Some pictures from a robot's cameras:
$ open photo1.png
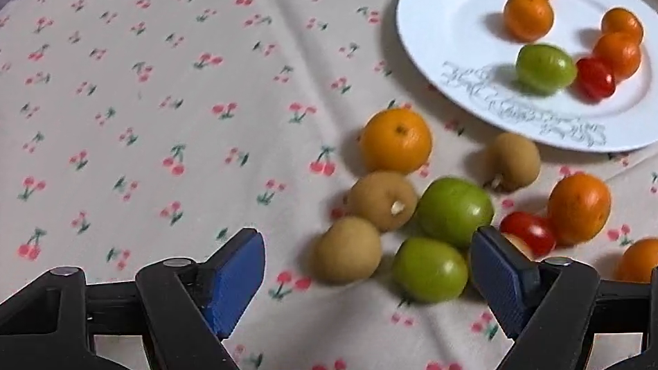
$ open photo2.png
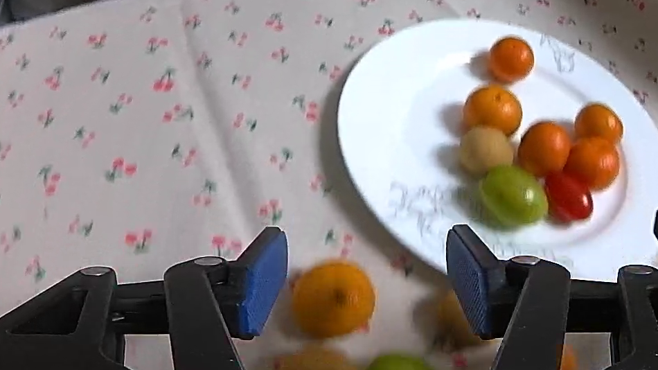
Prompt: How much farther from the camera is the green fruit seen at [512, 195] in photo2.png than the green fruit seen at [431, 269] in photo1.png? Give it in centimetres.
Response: 4.4

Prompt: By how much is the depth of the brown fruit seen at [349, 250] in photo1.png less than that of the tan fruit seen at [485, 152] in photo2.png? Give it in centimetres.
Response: 5.7

